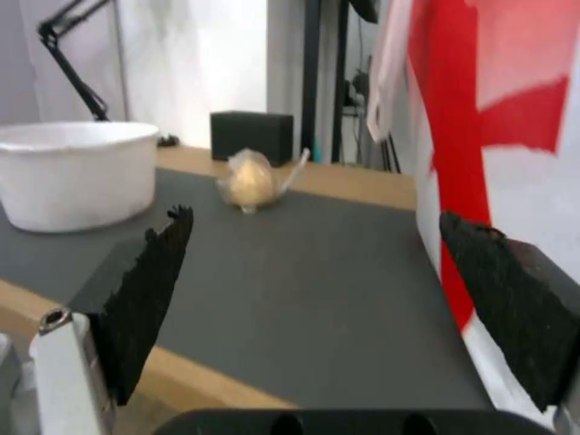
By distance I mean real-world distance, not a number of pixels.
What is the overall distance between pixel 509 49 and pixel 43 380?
232mm

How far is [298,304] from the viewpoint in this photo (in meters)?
0.310

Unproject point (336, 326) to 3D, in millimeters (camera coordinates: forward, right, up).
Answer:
(284, 43, -80)

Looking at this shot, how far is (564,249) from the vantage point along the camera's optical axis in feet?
0.536

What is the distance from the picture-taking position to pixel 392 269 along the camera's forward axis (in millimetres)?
375

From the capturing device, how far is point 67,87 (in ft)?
3.505

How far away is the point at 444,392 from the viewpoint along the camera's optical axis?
228 mm

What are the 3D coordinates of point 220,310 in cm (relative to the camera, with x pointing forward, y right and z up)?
(29.6, -7.2, -7.1)

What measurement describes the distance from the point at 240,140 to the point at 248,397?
630 millimetres

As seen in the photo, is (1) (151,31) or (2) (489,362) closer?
(2) (489,362)

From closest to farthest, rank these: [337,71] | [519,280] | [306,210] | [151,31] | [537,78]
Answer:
1. [519,280]
2. [537,78]
3. [306,210]
4. [151,31]
5. [337,71]

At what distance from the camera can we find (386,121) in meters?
0.282

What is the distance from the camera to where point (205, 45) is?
894 millimetres

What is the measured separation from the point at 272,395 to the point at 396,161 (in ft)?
9.138

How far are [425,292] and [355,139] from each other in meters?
1.664

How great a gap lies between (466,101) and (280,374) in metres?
0.203

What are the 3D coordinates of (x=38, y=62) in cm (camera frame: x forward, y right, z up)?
(107.4, -93.5, 42.6)

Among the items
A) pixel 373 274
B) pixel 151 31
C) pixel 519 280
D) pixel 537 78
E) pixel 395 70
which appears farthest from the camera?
pixel 151 31

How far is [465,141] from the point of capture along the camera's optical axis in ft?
0.664

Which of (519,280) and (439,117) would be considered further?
(439,117)

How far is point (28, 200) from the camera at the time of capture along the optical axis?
382mm

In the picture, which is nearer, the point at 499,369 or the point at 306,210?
the point at 499,369
